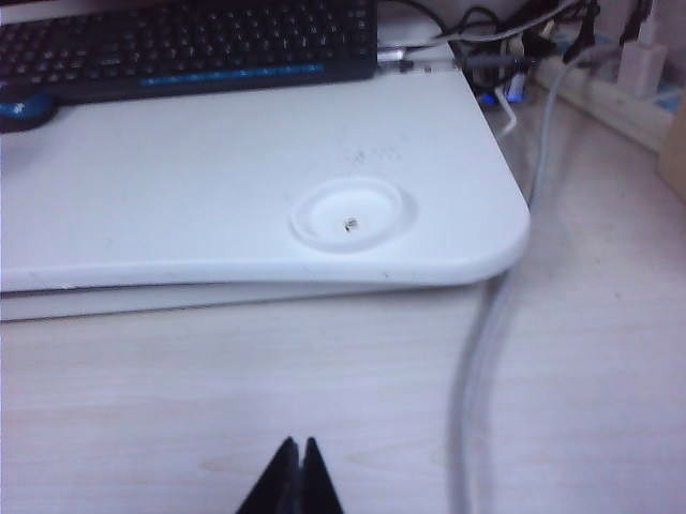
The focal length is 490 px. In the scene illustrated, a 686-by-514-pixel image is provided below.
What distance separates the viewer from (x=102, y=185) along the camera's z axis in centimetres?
36.7

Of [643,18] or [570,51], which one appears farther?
[570,51]

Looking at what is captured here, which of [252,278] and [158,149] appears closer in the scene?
[252,278]

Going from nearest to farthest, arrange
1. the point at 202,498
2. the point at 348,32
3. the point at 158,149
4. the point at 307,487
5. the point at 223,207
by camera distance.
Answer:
1. the point at 307,487
2. the point at 202,498
3. the point at 223,207
4. the point at 158,149
5. the point at 348,32

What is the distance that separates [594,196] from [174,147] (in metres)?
0.341

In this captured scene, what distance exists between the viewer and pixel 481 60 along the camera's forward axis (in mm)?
484

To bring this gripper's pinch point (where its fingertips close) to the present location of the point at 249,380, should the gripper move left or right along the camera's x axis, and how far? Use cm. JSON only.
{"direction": "left", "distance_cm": 4.9}

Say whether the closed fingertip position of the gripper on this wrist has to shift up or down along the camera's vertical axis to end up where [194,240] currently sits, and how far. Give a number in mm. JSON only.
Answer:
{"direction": "up", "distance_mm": 47}

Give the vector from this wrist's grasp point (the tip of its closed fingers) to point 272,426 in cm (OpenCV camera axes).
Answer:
(-3.2, 5.4, 16.4)

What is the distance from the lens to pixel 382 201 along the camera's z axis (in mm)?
310

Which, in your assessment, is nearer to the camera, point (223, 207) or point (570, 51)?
point (223, 207)

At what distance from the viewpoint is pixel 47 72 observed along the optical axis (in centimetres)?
49.6

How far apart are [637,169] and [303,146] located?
0.278 m

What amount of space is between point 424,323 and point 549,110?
0.837 ft

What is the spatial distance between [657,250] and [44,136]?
51.1 centimetres

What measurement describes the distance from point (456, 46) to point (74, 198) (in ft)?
1.321

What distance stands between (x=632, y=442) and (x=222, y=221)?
10.21 inches

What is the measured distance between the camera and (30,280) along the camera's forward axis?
0.976 ft

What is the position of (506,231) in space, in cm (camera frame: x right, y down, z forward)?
(9.1, -1.4, 28.3)

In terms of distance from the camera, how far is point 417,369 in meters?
0.278

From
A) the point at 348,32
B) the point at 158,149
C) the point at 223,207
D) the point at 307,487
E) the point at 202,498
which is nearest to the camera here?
the point at 307,487

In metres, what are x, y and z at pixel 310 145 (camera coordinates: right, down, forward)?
(-0.031, -0.087, 0.384)

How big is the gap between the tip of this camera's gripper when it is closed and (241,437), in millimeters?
177

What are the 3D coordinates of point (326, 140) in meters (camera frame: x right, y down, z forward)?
(-0.018, -0.091, 0.386)

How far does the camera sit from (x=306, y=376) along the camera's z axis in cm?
28.2

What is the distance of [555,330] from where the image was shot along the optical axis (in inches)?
11.45

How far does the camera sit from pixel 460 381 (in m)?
0.270
